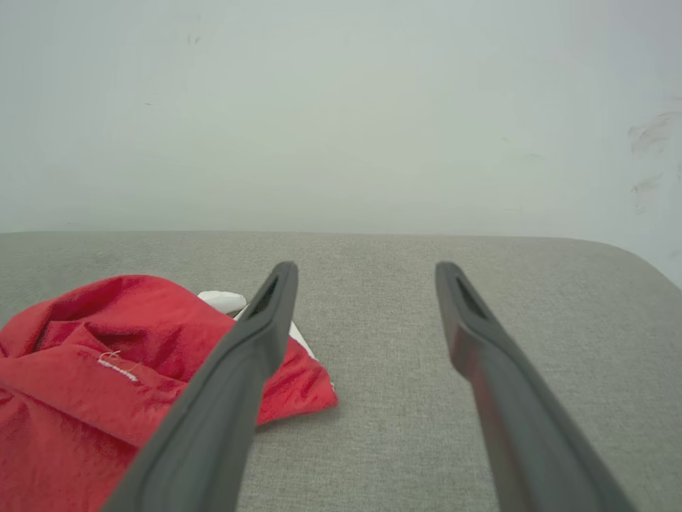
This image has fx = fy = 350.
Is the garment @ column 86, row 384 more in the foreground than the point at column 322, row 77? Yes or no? yes
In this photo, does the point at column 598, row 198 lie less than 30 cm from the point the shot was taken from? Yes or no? no
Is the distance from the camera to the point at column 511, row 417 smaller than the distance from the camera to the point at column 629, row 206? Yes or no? yes
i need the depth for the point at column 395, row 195 61.9 cm
